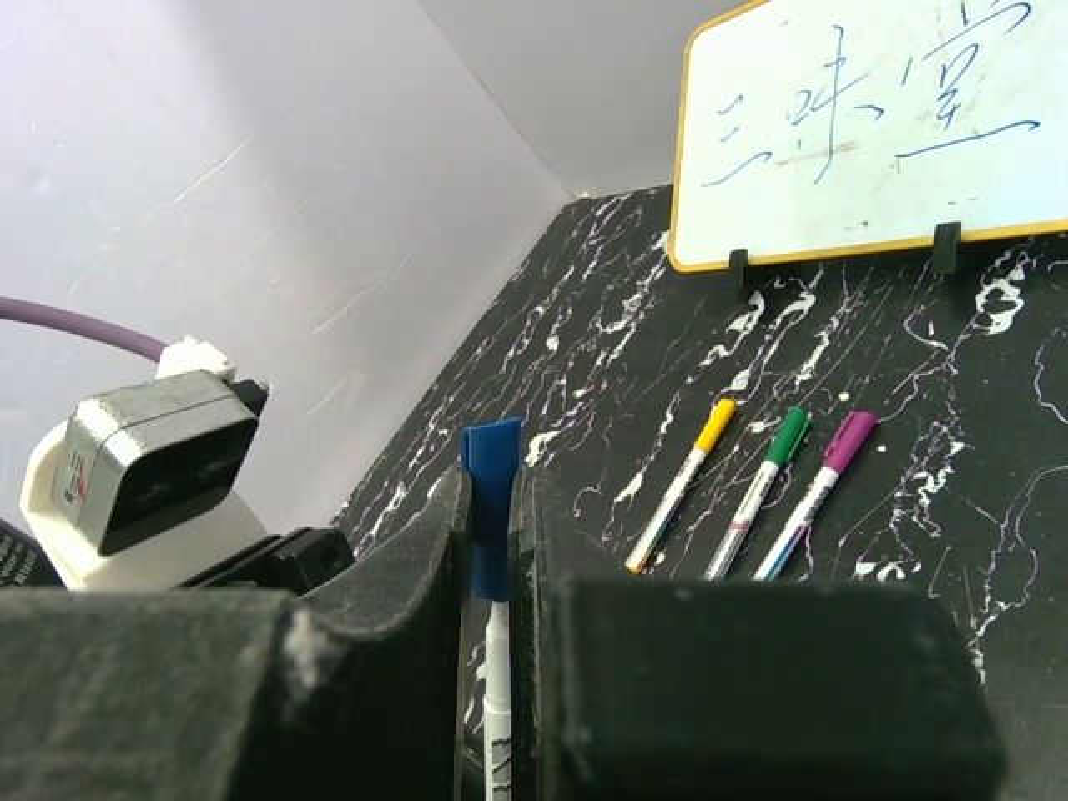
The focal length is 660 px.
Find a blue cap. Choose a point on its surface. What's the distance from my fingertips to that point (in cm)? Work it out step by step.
Where the fingertips would meet: at (499, 480), depth ~ 14.9 cm
Blue cap: at (491, 443), depth ~ 14.5 cm
Ahead = object depth - fingertip depth = 14.5 - 14.9 = -0.4 cm
Right of the fingertips ~ -0.2 cm
Down from the fingertips ~ -0.9 cm
Total distance = sqrt(ahead**2 + right**2 + down**2) = sqrt((-0.4)**2 + (-0.2)**2 + (-0.9)**2) = 1.0 cm
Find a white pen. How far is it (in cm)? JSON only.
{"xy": [795, 424], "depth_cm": 40.5}
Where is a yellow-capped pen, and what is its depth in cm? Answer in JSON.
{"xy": [721, 413], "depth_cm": 44.9}
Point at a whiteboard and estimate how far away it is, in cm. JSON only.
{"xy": [846, 125], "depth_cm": 45.2}
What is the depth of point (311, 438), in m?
0.756
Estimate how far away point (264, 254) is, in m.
0.702
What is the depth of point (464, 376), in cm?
75.5
